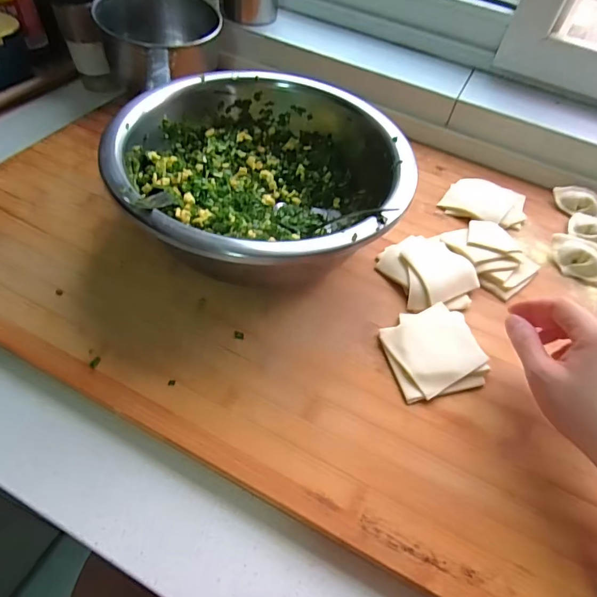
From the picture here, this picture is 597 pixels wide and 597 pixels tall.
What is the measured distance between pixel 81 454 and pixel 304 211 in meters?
0.295

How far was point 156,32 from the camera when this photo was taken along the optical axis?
581mm

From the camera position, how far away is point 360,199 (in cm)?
45.2

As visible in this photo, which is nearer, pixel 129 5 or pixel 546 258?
pixel 546 258

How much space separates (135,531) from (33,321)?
0.608ft

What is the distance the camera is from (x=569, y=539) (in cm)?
29.6

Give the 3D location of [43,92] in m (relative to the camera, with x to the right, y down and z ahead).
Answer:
(-0.353, -0.285, 0.592)

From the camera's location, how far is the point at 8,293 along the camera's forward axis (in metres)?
0.364

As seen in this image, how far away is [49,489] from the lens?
291mm

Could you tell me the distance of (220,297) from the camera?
381 millimetres

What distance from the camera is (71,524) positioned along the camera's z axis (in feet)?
0.928

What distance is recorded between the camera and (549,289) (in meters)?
0.433

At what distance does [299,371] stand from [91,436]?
0.529 feet

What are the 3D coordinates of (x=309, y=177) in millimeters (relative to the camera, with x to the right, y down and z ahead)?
(12, -133, 469)

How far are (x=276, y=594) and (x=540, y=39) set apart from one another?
0.683m

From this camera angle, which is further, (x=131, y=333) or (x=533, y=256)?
(x=533, y=256)

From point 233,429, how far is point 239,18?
599 millimetres

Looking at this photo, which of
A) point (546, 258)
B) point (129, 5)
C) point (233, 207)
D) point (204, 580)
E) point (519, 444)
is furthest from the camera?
point (129, 5)

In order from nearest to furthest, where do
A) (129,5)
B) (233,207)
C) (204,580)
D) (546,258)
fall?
(204,580)
(233,207)
(546,258)
(129,5)

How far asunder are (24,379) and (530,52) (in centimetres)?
69.6

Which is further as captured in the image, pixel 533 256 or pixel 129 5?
pixel 129 5

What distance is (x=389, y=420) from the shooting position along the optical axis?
32.7 centimetres

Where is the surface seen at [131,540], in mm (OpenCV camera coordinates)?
(-110, 159, 281)
